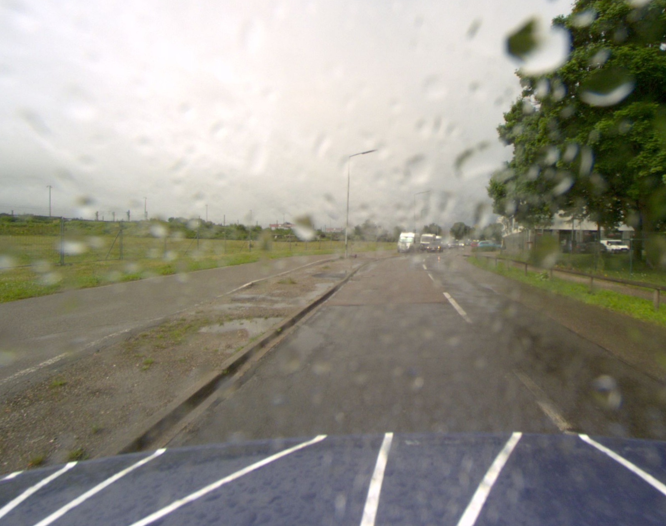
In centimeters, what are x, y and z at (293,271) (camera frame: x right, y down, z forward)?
(-166, 40, 1835)

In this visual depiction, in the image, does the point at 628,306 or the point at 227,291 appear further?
the point at 227,291

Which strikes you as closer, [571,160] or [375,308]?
[375,308]

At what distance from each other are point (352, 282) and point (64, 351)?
1094 centimetres

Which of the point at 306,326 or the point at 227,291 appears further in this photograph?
the point at 227,291

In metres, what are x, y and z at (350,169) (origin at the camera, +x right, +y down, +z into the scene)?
(1.65, -7.64, 30.56)

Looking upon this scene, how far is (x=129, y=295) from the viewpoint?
10.4 meters

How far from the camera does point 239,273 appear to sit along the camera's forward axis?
54.4ft

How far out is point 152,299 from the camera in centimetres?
1008

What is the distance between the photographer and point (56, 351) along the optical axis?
19.3 feet

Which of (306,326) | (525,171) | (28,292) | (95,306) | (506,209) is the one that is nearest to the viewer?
(306,326)

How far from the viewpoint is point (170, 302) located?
385 inches

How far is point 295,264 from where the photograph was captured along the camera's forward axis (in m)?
21.8

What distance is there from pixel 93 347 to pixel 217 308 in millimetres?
3404

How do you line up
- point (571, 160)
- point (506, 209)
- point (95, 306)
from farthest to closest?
1. point (506, 209)
2. point (571, 160)
3. point (95, 306)

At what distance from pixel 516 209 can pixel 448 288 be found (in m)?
11.7

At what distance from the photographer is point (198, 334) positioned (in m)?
7.06

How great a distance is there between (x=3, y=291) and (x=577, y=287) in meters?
15.3

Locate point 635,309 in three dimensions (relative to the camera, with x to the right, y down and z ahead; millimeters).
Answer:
(6849, 1077, 7705)

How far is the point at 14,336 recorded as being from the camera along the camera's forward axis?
22.0ft

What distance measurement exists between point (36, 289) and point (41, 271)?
6.17 metres

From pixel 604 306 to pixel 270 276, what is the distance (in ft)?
38.3

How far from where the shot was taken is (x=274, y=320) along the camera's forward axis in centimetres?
800
